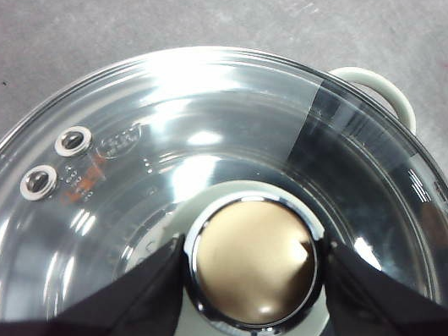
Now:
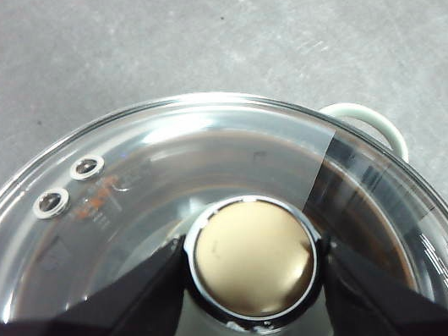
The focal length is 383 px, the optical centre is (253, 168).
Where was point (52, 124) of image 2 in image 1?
[19, 85]
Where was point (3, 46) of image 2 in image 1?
out of view
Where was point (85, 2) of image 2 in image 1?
out of view
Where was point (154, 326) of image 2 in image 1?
on the gripper
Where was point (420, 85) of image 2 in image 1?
[411, 53]
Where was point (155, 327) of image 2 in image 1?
on the gripper
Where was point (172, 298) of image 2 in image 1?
on the gripper
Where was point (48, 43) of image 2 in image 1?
out of view
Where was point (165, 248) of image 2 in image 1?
on the gripper
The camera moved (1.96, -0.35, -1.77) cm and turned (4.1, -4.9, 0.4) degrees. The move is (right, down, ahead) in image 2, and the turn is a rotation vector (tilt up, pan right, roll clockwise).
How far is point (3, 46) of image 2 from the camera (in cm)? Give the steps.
Same point in image 1: out of view, so can't triangulate
Depth ≈ 41.1 cm
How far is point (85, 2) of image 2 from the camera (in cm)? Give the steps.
Same point in image 1: out of view, so can't triangulate
Depth ≈ 43.8 cm
